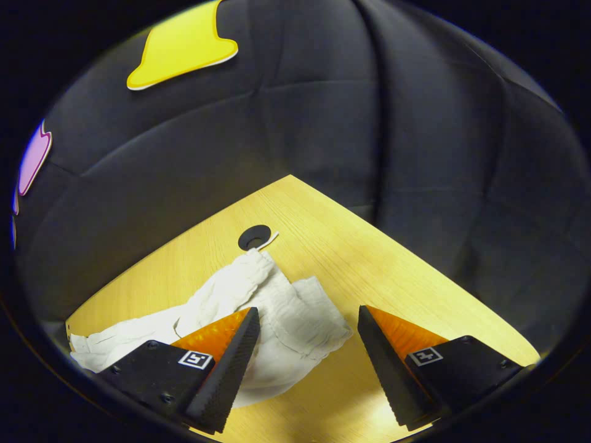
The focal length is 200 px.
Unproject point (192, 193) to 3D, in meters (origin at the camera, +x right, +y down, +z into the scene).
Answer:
(-0.174, -0.054, 0.297)

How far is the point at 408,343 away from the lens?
0.235 ft

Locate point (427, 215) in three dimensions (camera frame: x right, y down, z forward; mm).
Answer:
(280, -16, 351)

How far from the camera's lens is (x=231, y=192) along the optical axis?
1.143 feet

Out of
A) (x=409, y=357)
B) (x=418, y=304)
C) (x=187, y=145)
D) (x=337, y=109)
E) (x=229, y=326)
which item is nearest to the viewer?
(x=409, y=357)

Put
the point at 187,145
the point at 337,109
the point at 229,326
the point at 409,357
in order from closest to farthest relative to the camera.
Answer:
the point at 409,357 < the point at 229,326 < the point at 187,145 < the point at 337,109

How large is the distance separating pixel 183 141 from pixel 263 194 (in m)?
0.183

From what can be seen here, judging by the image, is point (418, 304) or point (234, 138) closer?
point (418, 304)

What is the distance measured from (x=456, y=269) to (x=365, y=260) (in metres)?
0.381

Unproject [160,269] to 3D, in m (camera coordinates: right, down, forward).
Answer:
(-0.230, 0.090, 0.268)

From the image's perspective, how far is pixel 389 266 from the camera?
17.6 centimetres

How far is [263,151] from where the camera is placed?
1.050ft

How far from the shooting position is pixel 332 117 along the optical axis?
31.3 centimetres

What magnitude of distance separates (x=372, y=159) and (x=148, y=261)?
1.637 feet

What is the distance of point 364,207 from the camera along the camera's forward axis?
16.99 inches

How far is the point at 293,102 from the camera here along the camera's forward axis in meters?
0.276

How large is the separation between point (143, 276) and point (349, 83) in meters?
0.532

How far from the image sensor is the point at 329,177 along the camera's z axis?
0.406m

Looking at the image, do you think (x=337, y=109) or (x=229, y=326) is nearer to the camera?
(x=229, y=326)

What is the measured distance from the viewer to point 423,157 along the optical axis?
28.5cm

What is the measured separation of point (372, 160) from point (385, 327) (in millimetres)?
361

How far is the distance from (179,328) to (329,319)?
175mm
